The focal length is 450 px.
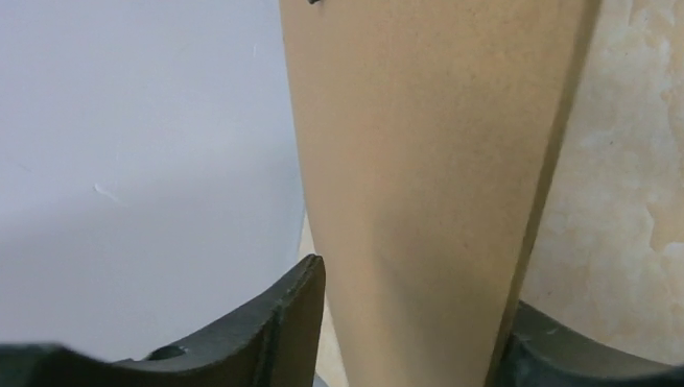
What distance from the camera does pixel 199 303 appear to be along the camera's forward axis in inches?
25.47

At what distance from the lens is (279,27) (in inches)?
23.90

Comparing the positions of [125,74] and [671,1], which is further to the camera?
[125,74]

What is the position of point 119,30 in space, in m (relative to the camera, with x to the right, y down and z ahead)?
(-0.241, -0.178, 0.524)

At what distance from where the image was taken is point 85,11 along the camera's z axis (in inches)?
19.90

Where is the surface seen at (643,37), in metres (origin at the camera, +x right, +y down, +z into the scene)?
(0.197, -0.103, 0.278)

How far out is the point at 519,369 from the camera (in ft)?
0.238

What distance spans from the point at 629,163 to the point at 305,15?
8.82 inches

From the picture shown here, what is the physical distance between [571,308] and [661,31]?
194mm

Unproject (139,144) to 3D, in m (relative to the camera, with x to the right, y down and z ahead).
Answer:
(-0.238, -0.057, 0.562)

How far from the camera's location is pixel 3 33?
0.480m

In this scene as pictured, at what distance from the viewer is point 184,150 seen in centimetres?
58.8

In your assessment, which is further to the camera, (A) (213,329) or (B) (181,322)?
(B) (181,322)

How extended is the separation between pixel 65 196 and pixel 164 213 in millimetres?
106

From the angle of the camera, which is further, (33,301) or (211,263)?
(211,263)

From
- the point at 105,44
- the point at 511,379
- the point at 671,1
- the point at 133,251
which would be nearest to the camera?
the point at 511,379

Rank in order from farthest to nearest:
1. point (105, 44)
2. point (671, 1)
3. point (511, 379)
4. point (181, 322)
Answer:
point (181, 322) > point (105, 44) > point (671, 1) > point (511, 379)

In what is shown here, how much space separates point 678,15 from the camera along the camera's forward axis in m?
0.261

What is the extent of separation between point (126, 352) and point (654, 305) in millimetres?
609

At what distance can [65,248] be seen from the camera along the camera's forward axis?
1.803ft

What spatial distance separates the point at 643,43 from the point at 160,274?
1.912 ft

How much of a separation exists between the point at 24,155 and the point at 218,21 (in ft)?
0.847

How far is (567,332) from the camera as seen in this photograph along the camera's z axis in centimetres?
8.1
